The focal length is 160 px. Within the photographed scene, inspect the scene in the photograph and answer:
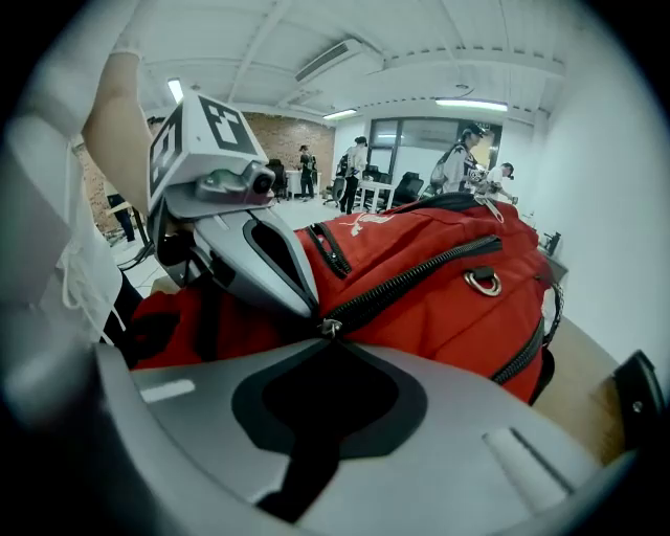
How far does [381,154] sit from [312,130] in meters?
2.283

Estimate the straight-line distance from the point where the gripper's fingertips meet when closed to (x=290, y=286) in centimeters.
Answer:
4.5

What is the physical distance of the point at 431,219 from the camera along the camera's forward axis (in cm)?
15.0

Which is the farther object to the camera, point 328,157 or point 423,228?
point 328,157

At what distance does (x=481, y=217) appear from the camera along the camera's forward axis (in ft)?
0.444

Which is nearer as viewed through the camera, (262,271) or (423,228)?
(262,271)

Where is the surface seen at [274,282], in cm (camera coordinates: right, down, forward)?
(-3.9, 1.1, 9.6)

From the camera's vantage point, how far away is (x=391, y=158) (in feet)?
12.144

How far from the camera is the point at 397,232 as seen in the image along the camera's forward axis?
0.155m

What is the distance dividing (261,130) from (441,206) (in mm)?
5173

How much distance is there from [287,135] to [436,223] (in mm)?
5362

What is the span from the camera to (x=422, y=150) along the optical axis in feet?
9.869

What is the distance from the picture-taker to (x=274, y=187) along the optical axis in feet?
13.268

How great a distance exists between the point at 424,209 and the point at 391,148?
188.74 inches

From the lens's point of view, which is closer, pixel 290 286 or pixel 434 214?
pixel 290 286

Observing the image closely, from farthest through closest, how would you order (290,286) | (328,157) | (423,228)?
(328,157) > (423,228) > (290,286)

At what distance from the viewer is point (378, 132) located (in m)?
3.666

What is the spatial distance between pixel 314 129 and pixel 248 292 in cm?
582.4

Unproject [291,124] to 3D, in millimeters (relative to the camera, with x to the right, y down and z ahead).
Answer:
(-1296, -4057, 3603)

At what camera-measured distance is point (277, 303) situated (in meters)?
0.093

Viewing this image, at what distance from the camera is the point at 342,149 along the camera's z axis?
4.479 meters

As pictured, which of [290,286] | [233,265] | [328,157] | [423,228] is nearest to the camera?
[233,265]

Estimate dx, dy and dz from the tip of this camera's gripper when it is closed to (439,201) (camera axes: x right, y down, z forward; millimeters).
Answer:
(133, -130, 60)

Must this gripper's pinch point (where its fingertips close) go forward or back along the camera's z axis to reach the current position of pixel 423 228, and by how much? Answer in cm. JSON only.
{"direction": "forward", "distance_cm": 4.2}

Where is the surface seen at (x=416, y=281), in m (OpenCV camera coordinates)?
(0.061, 0.013, 0.112)

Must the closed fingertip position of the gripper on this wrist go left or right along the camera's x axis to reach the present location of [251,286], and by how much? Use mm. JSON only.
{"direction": "left", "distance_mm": 43}

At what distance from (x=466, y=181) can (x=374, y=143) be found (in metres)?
3.882
